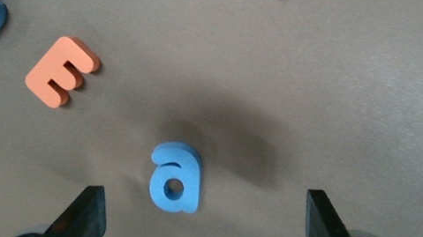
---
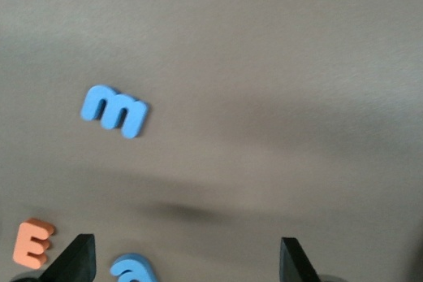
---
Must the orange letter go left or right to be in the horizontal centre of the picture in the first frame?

right

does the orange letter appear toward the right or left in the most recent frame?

left

